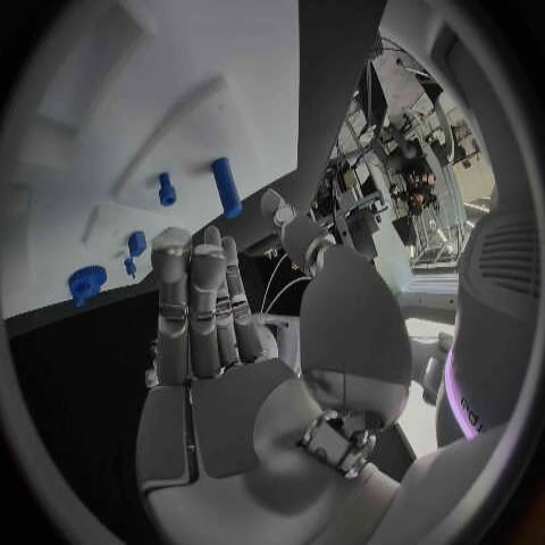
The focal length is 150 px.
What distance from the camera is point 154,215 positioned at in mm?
136

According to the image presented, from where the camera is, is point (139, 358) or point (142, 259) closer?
point (142, 259)

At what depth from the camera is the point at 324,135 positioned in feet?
0.54

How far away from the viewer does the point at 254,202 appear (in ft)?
0.92

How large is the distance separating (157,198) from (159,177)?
0.088 ft

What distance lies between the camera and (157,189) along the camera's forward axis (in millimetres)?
106

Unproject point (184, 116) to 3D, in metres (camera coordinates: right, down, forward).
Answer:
(-0.052, -0.078, 0.067)

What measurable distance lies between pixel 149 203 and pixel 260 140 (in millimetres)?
119

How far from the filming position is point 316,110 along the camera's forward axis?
0.391 ft

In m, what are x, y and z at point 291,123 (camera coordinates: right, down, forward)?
(0.022, -0.118, 0.122)

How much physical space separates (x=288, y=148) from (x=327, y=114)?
0.186 ft

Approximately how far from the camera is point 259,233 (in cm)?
52.2

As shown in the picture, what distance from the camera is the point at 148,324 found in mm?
655

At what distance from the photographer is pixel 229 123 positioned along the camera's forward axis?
0.09 m

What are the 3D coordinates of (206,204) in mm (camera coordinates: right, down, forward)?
(-83, -72, 187)

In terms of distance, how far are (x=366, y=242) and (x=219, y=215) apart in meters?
1.35

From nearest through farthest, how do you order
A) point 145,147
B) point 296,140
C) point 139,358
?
point 145,147 < point 296,140 < point 139,358

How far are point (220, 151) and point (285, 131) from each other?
69mm

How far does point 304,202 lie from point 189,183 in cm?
37.1

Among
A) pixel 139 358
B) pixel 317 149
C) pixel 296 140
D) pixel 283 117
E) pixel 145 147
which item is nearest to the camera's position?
pixel 145 147

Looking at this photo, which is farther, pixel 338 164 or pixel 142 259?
pixel 338 164

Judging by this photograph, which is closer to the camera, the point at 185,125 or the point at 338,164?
the point at 185,125

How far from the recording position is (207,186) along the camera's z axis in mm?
151
